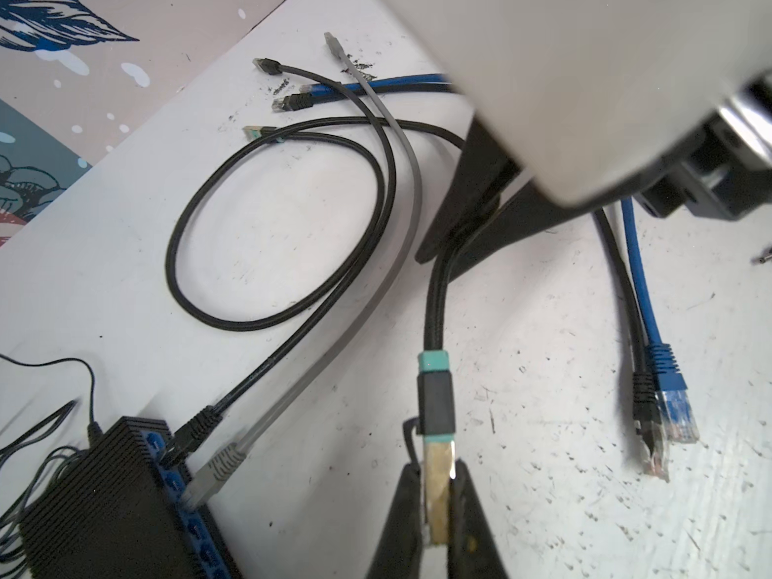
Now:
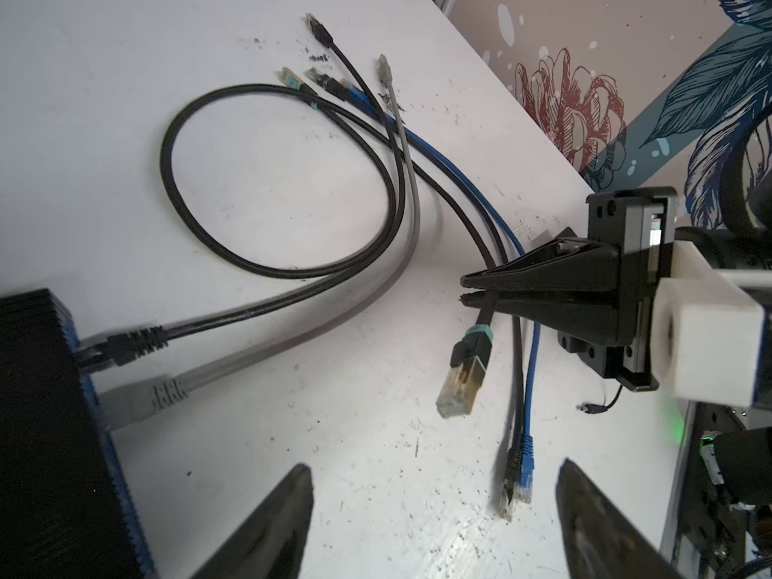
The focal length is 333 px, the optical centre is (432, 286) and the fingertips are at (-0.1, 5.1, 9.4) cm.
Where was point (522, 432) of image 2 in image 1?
[648, 343]
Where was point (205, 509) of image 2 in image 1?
[290, 553]
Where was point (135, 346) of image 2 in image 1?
[193, 432]
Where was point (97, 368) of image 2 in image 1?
[179, 459]
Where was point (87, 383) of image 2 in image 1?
[168, 477]
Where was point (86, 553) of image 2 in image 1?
out of view
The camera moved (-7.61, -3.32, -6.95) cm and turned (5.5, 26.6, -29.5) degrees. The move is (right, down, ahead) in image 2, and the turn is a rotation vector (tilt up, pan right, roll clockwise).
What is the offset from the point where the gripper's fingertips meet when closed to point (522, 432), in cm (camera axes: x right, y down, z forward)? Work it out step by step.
Match in image 1: (648, 343)
Lens distortion: small
Corrected for the turn = (648, 343) rotated by (-5.5, -26.6, 29.5) degrees = (423, 418)
Parallax in x = 423 - 522 = -99 px
Pixels from centre = 423 - 432 = -9 px
Depth = (focal length * move right - pixels from centre * move ahead) / parallax = (333 * (-7.61) - (-9) * (-6.95)) / (-99) = (-2534.13 - 62.55) / (-99) = -2596.68 / (-99) = 26.2 cm
Right of the camera ≈ 7.1 cm
Down from the camera ≈ 10.7 cm
From the fingertips = (right, down, depth) - fingertips = (7.1, 10.7, 26.2) - (-0.1, 5.1, 9.4) = (7.2, 5.6, 16.8) cm
Between the fingers? no
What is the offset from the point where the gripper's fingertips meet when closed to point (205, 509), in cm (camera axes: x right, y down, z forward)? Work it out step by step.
Match in image 1: (290, 553)
Lens distortion: small
Corrected for the turn = (290, 553) rotated by (-5.5, -26.6, 29.5) degrees = (-250, 560)
Parallax in x = -250 - 205 = -455 px
Pixels from centre = -250 - 432 = -682 px
Depth = (focal length * move right - pixels from centre * move ahead) / parallax = (333 * (-7.61) - (-682) * (-6.95)) / (-455) = (-2534.13 - 4739.9) / (-455) = -7274.03 / (-455) = 16.0 cm
Right of the camera ≈ -10.9 cm
Down from the camera ≈ 10.1 cm
From the fingertips = (right, down, depth) - fingertips = (-10.9, 10.1, 16.0) - (-0.1, 5.1, 9.4) = (-10.8, 5.0, 6.6) cm
Between the fingers? no
